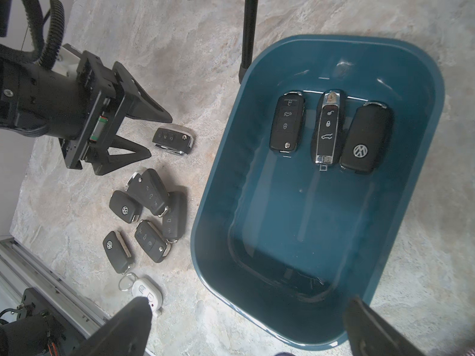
Prompt: To push the black car key at (288, 113) away from the black flip key at (156, 247), should I put my hand on the left or right side of the black car key at (288, 113), as seen from the camera? Format: JSON
Response: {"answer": "left"}

Prompt: With image rows numbered from the top starting at zero, is the row number of the black car key at (288, 113) smaller than that of the black flip key at (156, 247)? Format: JSON
Response: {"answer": "yes"}

Prompt: If the two objects switched spots, which would shift right in the camera's view, the black flip key at (156, 247) or the black car key at (288, 113)? Format: JSON
Response: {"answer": "the black flip key"}

